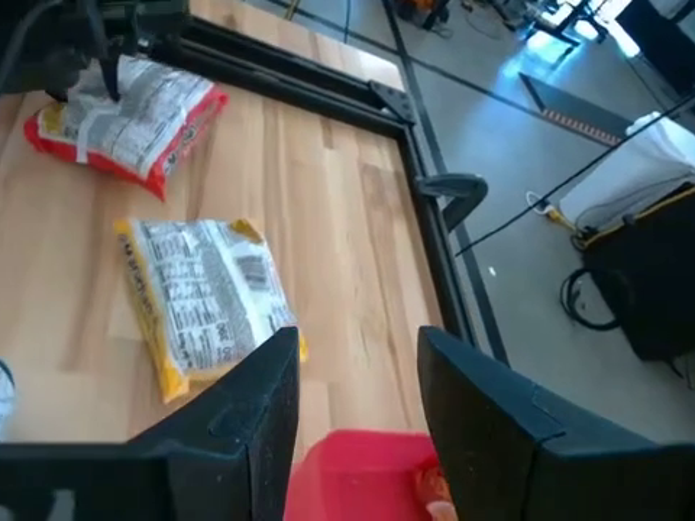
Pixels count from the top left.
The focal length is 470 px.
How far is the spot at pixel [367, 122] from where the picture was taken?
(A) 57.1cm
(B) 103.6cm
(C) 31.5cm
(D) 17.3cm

A

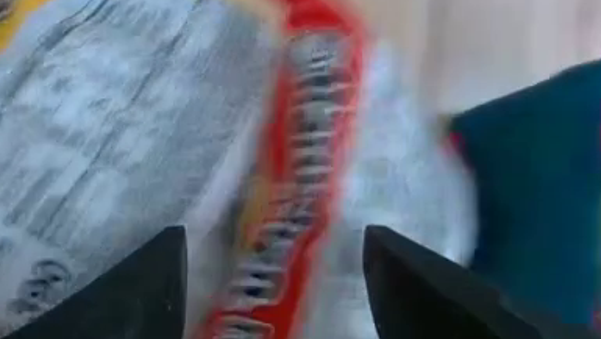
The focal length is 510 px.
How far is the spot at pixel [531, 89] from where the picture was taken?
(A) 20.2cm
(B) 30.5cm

A

